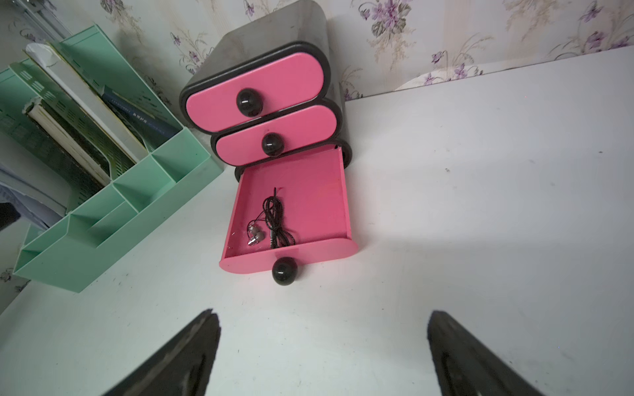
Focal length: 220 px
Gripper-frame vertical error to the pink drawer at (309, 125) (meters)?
up: 0.034 m
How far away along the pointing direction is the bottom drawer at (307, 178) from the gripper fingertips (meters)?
roughly 0.277 m
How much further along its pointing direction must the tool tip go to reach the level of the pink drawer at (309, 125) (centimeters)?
roughly 24.6 cm
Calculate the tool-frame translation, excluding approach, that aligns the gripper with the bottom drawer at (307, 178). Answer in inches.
left: 0.9 in, then down: 1.9 in
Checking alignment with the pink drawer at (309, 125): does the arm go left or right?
left
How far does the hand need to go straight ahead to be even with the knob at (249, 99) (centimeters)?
roughly 21.1 cm
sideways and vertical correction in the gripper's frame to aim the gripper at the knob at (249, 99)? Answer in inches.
left: 3.2 in, then up: 2.6 in
